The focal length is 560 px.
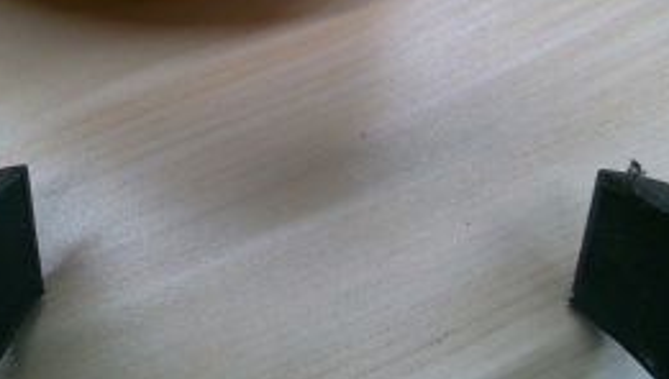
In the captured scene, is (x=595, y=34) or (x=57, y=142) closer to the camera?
(x=57, y=142)

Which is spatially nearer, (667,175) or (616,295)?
(616,295)

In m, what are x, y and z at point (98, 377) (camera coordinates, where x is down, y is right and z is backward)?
(0.032, -0.039, -0.090)

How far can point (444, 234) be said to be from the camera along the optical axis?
0.352 ft

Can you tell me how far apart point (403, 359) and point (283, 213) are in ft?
0.108

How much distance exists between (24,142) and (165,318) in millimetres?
47

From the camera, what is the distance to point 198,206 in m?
0.104

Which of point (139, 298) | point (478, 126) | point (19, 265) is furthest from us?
point (478, 126)

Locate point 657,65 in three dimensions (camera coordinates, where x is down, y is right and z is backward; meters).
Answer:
(-0.027, 0.069, -0.129)

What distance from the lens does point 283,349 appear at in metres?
0.096

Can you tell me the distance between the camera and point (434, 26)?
0.415 ft

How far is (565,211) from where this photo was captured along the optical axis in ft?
0.368

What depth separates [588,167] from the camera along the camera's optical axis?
0.116 metres

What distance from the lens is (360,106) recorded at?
0.116 m

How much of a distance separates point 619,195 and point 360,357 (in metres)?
0.047

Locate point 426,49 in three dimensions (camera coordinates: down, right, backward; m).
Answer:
(-0.031, 0.020, -0.124)

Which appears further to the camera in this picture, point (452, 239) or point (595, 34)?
point (595, 34)

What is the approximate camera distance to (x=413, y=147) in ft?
0.374

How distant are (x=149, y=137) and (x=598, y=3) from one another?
0.105 m

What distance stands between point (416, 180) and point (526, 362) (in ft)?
0.120

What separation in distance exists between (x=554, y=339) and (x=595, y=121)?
4.6cm

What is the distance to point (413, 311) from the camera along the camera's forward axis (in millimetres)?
101

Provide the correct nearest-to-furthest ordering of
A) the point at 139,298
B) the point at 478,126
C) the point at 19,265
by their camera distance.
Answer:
the point at 19,265
the point at 139,298
the point at 478,126
